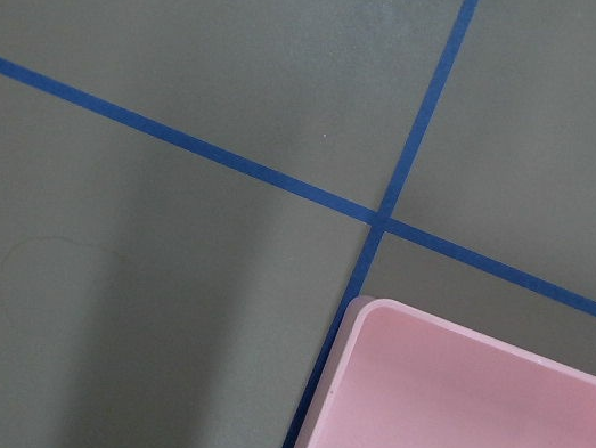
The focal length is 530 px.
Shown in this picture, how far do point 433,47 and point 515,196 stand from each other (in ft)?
0.401

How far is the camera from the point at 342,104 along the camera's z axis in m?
0.372

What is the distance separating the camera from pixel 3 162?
36.9cm

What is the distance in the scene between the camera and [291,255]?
0.371m

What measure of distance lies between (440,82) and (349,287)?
160mm

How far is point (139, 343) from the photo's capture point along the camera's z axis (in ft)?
1.212

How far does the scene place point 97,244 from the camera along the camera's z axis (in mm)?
370

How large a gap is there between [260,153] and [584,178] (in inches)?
9.22

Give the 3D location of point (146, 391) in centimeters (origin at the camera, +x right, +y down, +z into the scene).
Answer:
(-10.5, 11.6, 36.9)

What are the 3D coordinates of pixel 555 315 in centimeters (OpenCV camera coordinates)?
(18.6, 6.6, 37.2)

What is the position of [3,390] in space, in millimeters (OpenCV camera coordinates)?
(-201, 114, 368)

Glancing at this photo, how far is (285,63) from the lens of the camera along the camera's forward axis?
0.372 metres

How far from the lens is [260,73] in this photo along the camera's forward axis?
372 millimetres

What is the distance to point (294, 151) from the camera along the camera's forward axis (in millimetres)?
372

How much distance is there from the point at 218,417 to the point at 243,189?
160 millimetres

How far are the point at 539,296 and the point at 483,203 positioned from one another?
0.079 meters

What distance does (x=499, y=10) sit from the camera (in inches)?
14.72
